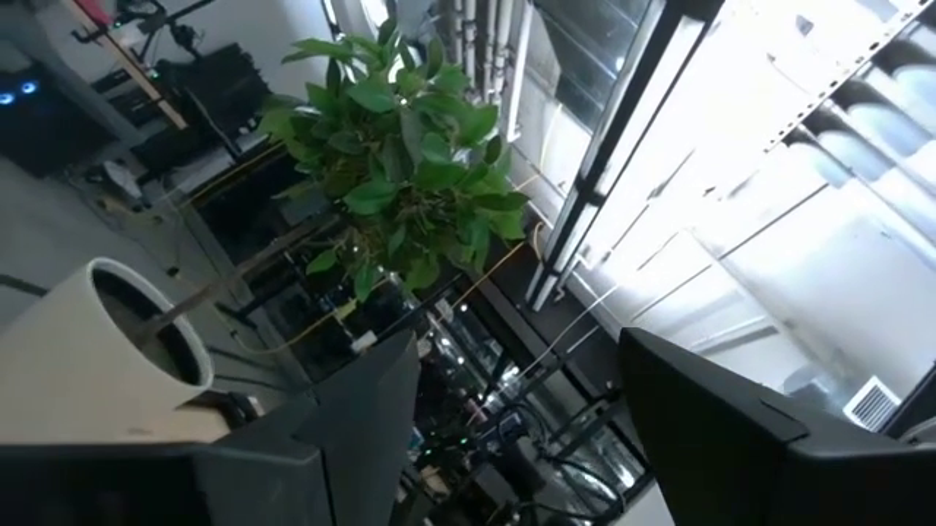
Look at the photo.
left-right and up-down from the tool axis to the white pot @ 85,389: Left: 0.28 m; down: 0.14 m.
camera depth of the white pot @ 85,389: 0.33 m.
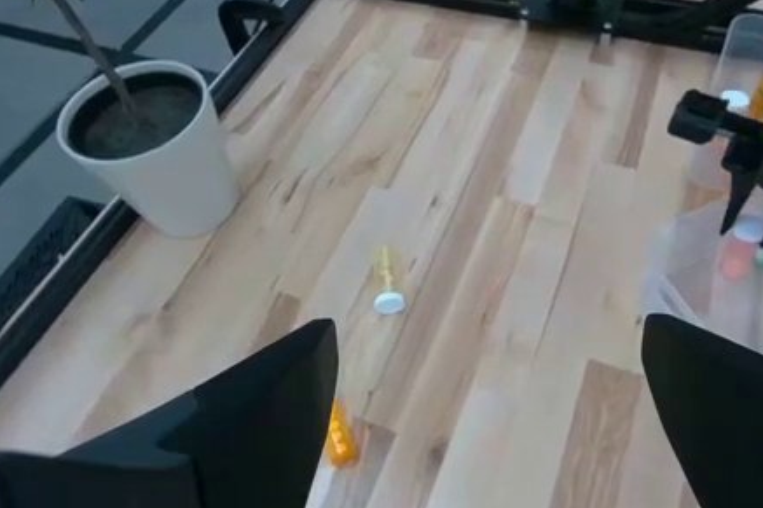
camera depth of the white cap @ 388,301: 0.52 m.
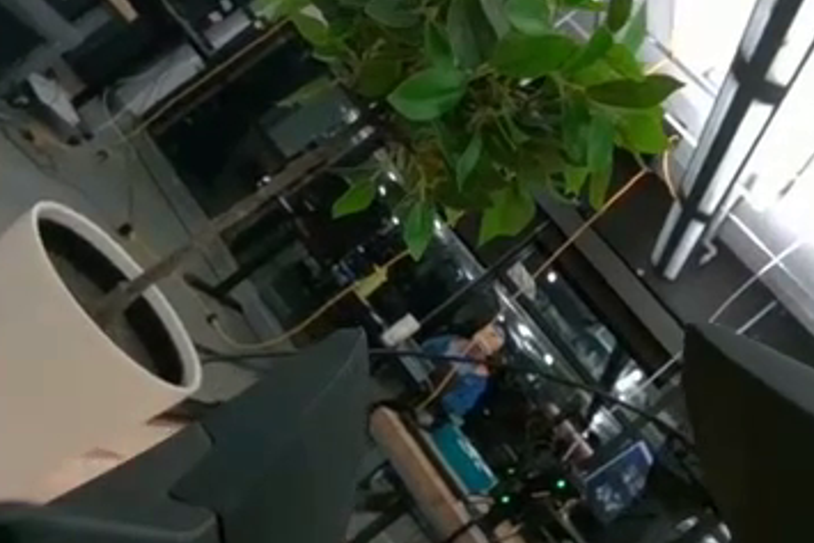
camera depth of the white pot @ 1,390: 0.36 m.
